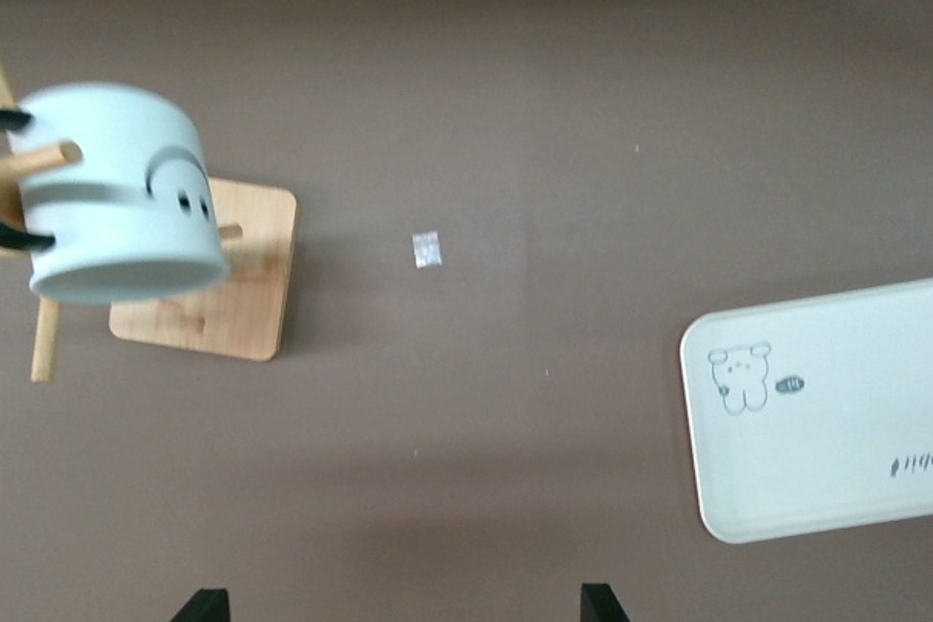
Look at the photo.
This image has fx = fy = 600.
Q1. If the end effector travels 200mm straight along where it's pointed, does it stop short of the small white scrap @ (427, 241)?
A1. Yes

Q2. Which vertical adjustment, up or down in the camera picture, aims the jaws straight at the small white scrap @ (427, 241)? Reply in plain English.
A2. Judging by the wrist camera, the tool tip reaches alignment with the small white scrap @ (427, 241) by moving up.

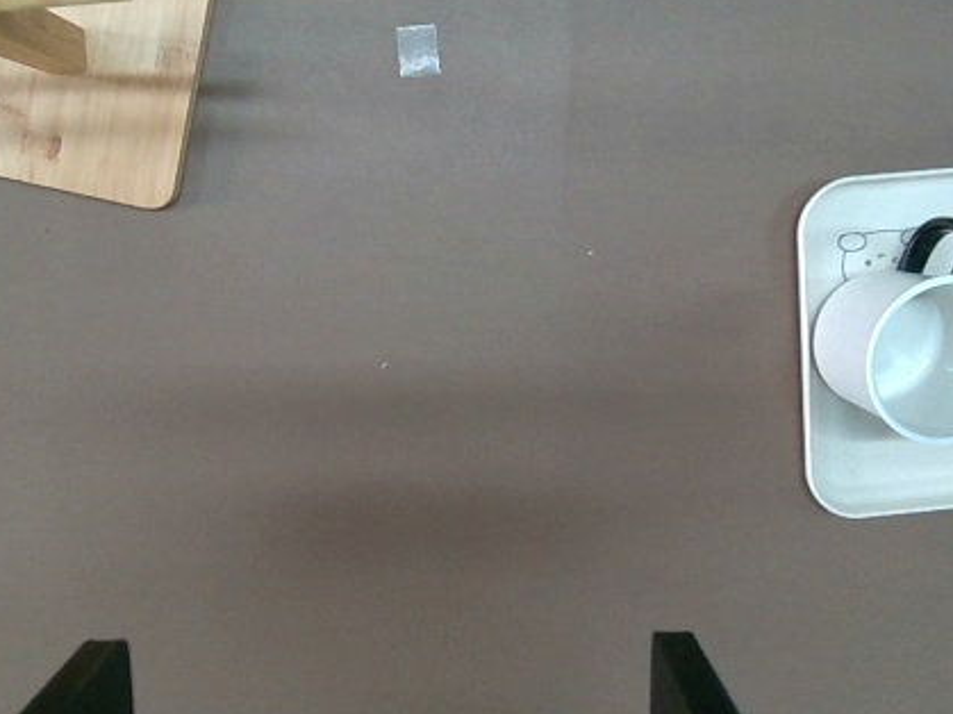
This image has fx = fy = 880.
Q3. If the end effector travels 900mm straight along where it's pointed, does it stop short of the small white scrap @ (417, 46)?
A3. No

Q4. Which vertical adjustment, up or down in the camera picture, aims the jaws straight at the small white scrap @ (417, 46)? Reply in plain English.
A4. Judging by the wrist camera, the tool tip reaches alignment with the small white scrap @ (417, 46) by moving up.

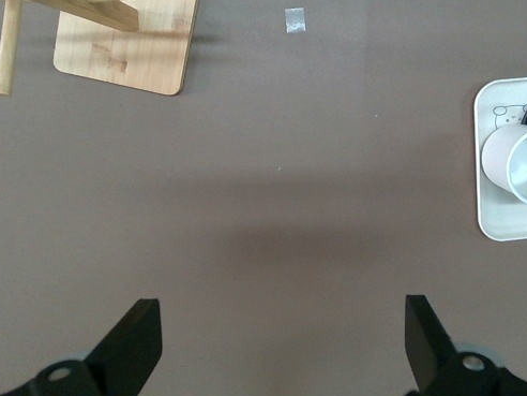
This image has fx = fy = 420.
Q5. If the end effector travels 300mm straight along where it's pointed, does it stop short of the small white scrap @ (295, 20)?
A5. Yes

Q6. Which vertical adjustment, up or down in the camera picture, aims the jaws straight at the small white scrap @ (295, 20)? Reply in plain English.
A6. Judging by the wrist camera, the tool tip reaches alignment with the small white scrap @ (295, 20) by moving up.

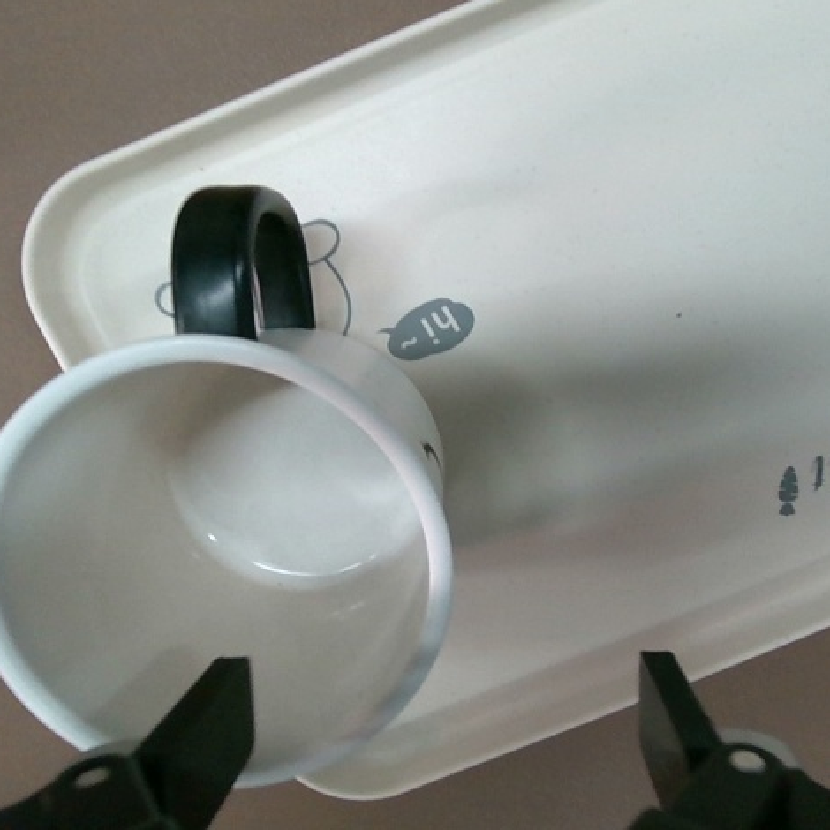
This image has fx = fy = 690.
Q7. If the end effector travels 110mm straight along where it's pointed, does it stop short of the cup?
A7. No

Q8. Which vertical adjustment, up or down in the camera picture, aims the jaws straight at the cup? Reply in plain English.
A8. Judging by the wrist camera, the tool tip reaches alignment with the cup by moving up.

